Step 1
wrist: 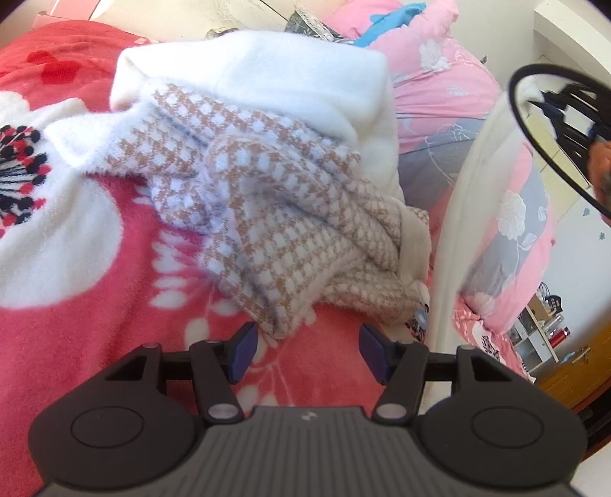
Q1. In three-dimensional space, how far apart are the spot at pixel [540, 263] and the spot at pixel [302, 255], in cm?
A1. Roughly 75.5 cm

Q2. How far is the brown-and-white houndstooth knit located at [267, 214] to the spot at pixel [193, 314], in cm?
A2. Roughly 7.0 cm

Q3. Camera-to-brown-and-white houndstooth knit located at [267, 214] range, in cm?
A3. Roughly 16.1 cm

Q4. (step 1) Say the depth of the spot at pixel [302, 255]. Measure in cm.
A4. Roughly 17.9 cm

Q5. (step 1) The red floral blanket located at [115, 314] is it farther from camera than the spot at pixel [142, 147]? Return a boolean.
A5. False

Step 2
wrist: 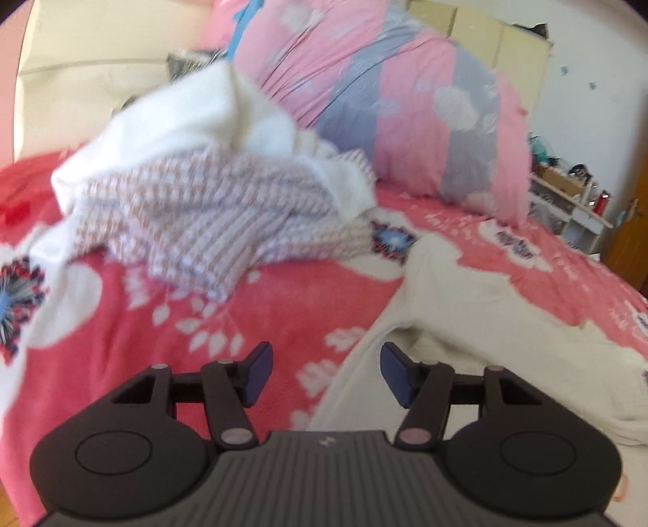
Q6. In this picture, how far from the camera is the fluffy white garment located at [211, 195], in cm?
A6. Roughly 24.4 cm

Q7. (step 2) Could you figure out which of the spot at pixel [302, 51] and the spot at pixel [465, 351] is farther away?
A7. The spot at pixel [302, 51]

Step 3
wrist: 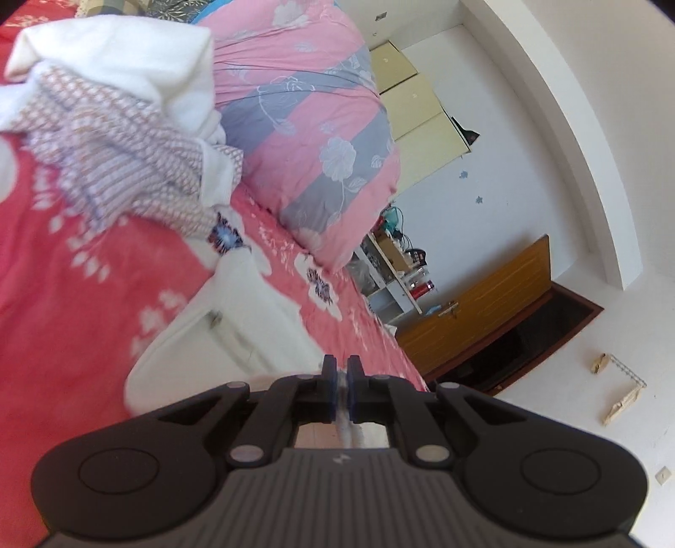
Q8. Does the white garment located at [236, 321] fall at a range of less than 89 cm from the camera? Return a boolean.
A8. True

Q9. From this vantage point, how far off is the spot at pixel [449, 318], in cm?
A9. Roughly 251.5 cm

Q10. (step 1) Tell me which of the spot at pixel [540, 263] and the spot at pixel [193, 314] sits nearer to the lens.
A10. The spot at pixel [193, 314]

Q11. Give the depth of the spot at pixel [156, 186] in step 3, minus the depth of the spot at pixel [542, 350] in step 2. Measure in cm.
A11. 4.4 cm

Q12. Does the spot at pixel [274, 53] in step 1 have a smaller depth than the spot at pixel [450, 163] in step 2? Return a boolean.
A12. True

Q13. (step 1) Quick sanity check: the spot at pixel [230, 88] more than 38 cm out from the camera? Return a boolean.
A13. False

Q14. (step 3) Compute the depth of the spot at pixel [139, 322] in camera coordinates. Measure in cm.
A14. Roughly 23.6 cm

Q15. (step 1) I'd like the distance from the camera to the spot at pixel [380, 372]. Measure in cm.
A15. Roughly 10.2 cm

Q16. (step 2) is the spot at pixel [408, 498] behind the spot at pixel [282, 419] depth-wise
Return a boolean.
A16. False

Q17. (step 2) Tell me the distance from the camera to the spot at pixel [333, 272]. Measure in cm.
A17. Roughly 32.8 cm

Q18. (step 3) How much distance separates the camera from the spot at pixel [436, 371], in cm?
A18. Roughly 299.6 cm

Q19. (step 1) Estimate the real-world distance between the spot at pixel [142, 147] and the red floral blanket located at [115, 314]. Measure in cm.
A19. Roughly 9.7 cm

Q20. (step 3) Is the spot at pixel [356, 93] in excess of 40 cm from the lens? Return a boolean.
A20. True

